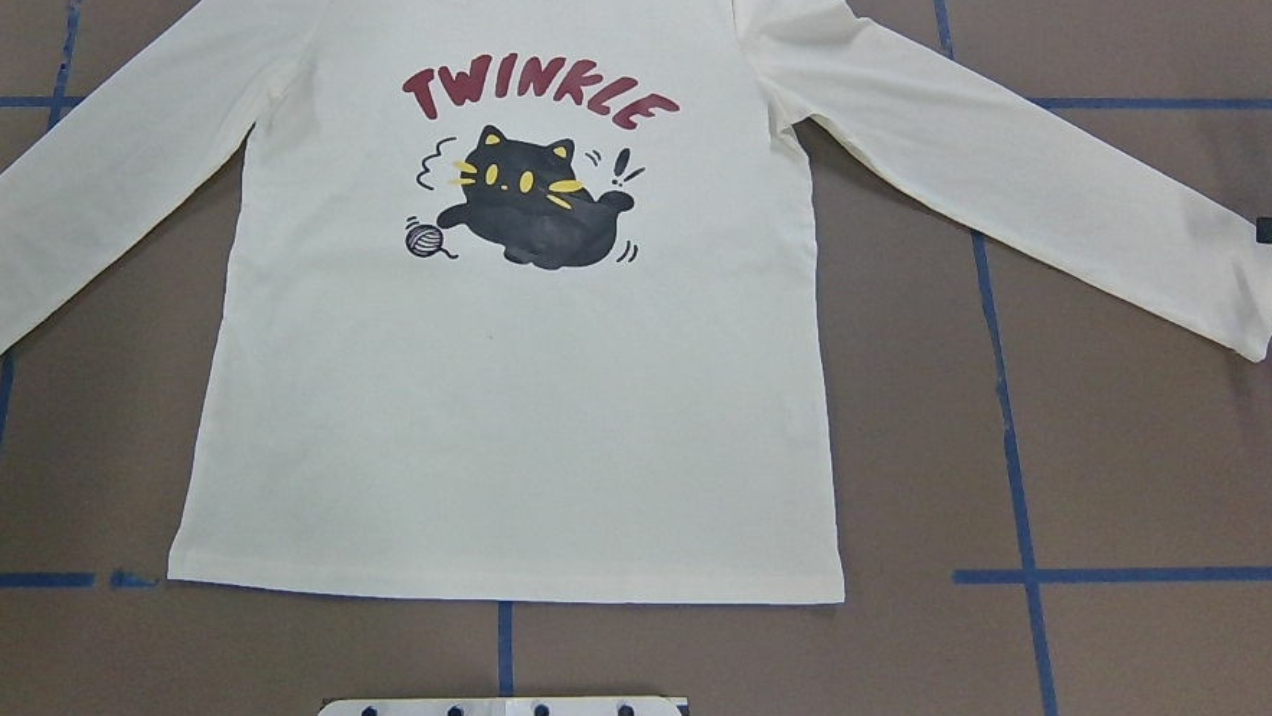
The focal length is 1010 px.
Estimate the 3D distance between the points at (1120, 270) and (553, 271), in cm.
47.9
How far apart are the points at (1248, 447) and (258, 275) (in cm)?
80.4
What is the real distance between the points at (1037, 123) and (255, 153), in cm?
69.1
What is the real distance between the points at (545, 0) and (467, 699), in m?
0.59
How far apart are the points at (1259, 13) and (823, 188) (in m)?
0.46
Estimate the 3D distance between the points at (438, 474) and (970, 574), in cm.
41.1
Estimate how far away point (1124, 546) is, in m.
0.77
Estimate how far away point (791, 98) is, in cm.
88.4
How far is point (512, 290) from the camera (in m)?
0.83
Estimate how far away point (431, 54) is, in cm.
91.5
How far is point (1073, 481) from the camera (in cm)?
79.0
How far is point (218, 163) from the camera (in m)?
0.86
